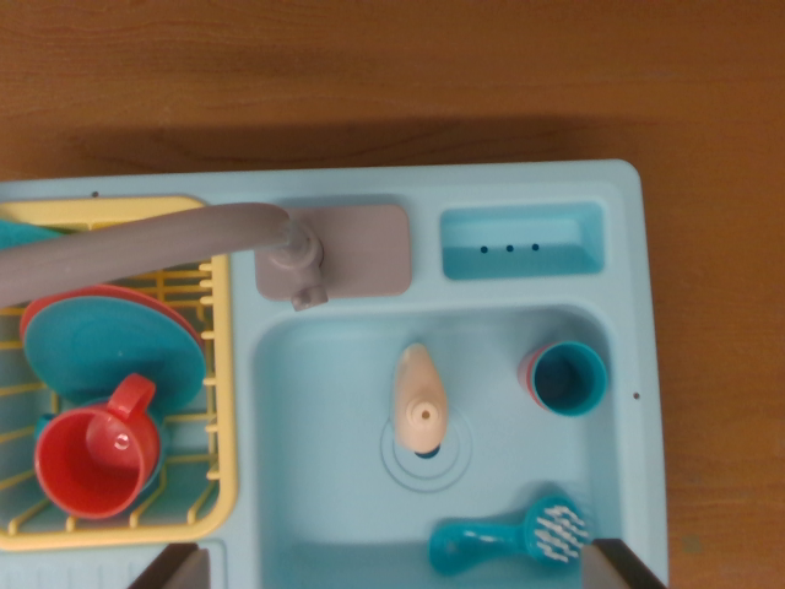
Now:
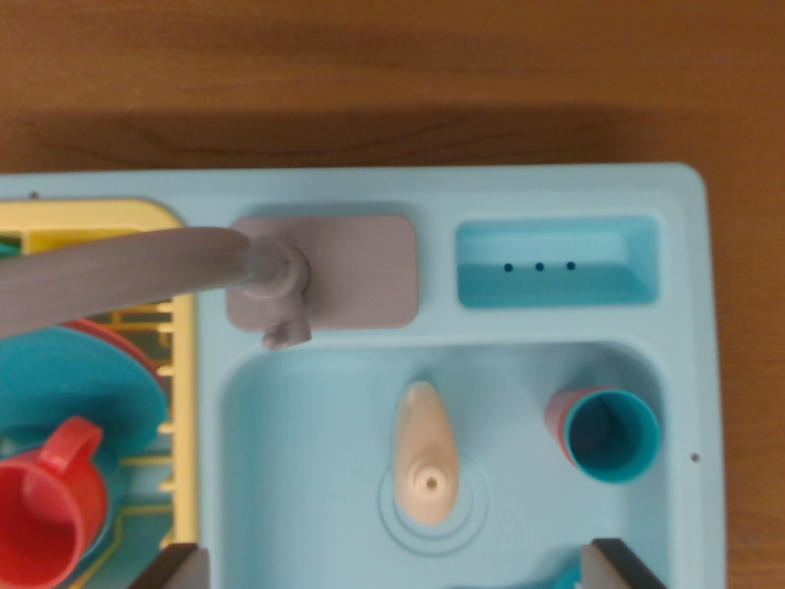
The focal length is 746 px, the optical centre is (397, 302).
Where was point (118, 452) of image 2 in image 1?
[163, 410]
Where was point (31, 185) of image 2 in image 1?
[92, 186]
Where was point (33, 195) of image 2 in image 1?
[94, 194]
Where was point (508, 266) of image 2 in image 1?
[484, 248]
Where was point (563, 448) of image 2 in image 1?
[531, 393]
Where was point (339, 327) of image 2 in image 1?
[347, 295]
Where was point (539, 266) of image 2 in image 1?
[509, 248]
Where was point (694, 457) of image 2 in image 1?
[636, 395]
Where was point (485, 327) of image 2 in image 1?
[465, 294]
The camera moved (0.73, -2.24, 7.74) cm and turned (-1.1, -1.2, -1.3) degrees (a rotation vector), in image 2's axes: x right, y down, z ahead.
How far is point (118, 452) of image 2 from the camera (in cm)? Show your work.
Same point in image 1: (163, 410)
Lens distortion: small
With the camera's turn undone = (163, 410) rotated by (1.1, 1.2, 1.3) degrees = (178, 390)
Shift in y = 390 − 452 = -62 px
Pixels from centre = 390 − 302 = 88 px
Depth = (focal length × move down − pixels from centre × move ahead) ÷ shift = (746 × (-2.24) − 88 × 7.74) ÷ (-62) = (-1671.04 − 681.12) ÷ (-62) = -2352.16 ÷ (-62) = 37.9 cm
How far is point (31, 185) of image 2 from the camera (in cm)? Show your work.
Same point in image 1: (92, 186)
Lens distortion: small
With the camera's turn undone = (92, 186) rotated by (1.1, 1.2, 1.3) degrees = (112, 166)
Shift in x = 112 − 31 = 81 px
Pixels from centre = 112 − 397 = -285 px
Depth = (focal length × move right − pixels from centre × move ahead) ÷ shift = (746 × 0.73 − (-285) × 7.74) ÷ 81 = (544.58 − (-2205.9)) ÷ 81 = 2750.48 ÷ 81 = 34.0 cm
